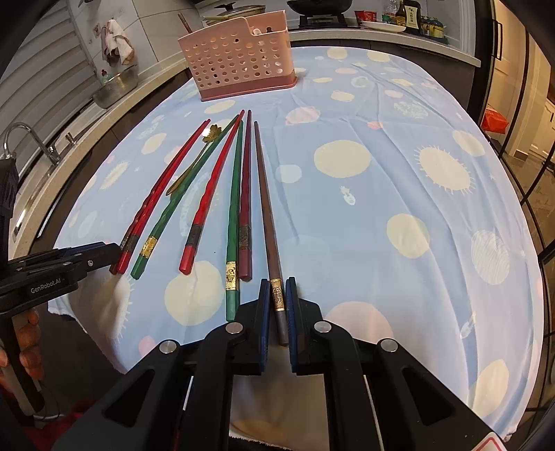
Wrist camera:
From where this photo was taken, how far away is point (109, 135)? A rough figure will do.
About 46 cm.

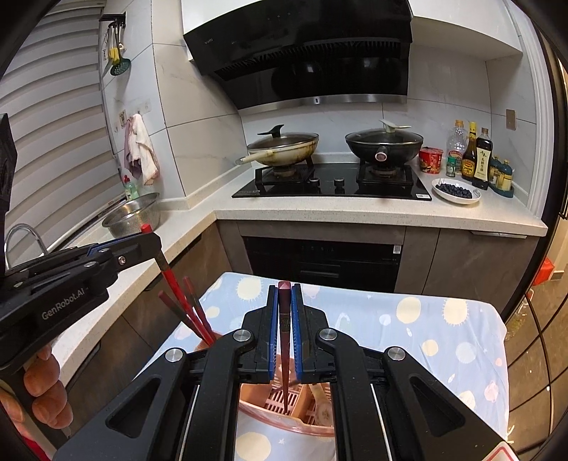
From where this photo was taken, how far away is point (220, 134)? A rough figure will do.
About 99 cm.

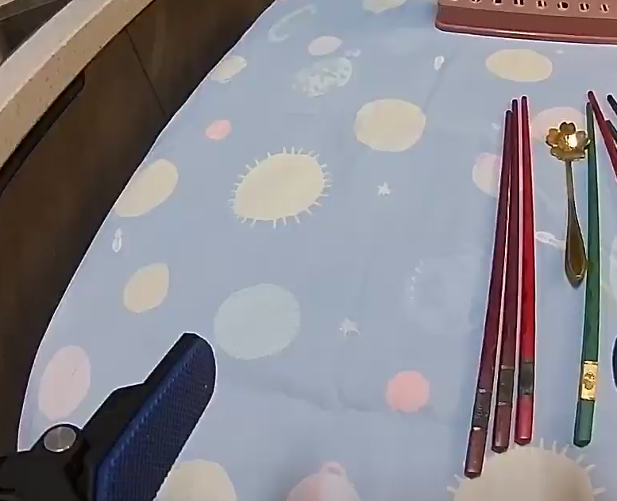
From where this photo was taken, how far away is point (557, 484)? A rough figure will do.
About 17 cm.

